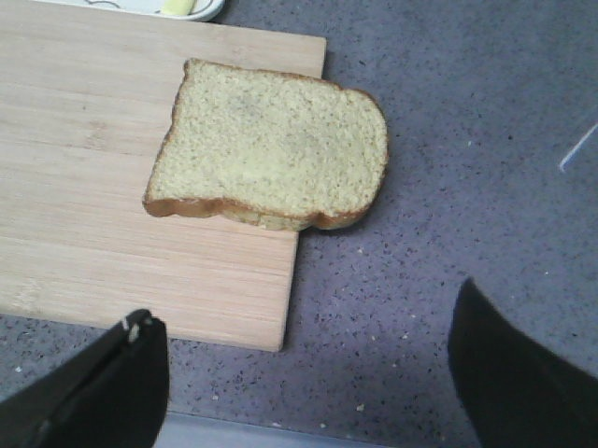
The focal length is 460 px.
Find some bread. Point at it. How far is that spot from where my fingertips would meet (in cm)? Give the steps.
Where the fingertips would meet: pixel (307, 339), depth ≈ 11.7 cm
Bread: pixel (271, 149), depth ≈ 28.9 cm
Forward = object depth − fingertip depth = 28.9 − 11.7 = 17.2 cm
Right of the fingertips ≈ -1.9 cm
Down from the fingertips ≈ -7.2 cm
Total distance = √(forward² + right² + down²) = √(17.2² + (-1.9)² + (-7.2)²) = 18.7 cm
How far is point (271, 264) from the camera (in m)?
0.272
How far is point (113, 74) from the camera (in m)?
0.334
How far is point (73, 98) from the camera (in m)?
0.322
